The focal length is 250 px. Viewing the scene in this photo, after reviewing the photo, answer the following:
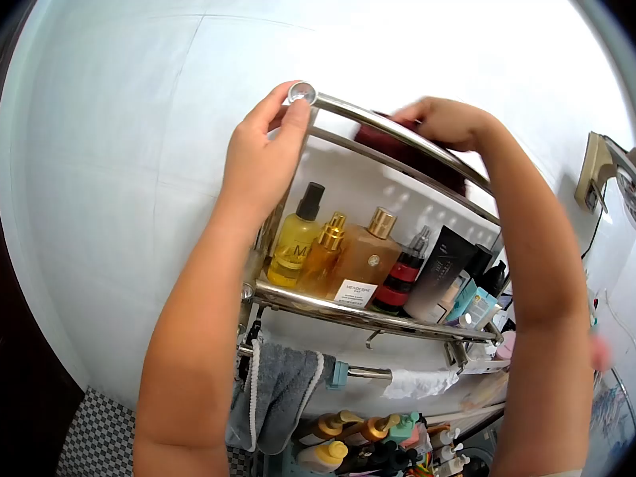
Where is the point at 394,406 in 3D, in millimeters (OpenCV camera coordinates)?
(267, 573, 663)

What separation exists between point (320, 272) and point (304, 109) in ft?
0.612

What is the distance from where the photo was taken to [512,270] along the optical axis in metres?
0.169

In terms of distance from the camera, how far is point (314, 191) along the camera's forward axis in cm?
29.8

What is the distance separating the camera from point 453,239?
0.298 m

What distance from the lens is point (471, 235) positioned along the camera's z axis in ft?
1.346

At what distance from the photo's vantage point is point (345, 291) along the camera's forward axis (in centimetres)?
30.0

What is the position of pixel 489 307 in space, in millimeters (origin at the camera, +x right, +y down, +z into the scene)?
(299, 116, 336)

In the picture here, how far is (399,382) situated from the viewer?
37.6 centimetres

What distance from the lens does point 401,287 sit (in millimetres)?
319

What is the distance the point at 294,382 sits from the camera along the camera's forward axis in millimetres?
334

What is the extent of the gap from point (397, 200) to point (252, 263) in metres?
0.245

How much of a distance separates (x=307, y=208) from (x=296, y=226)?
2.7 cm

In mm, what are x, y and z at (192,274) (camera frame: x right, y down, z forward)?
(-86, 24, 151)

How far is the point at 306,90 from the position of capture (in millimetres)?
176
